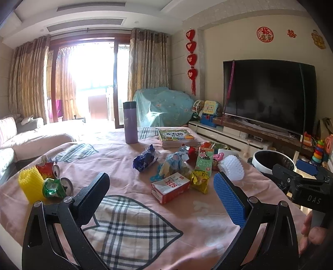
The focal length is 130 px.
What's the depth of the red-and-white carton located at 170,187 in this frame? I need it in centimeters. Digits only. 26.0
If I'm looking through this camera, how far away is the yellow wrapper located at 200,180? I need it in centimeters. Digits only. 27.6
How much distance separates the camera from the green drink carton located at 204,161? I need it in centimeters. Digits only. 34.3
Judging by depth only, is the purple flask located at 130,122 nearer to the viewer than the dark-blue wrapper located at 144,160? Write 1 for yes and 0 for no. 0
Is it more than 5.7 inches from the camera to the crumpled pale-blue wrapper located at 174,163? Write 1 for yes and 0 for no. 1
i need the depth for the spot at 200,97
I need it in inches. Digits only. 75.7
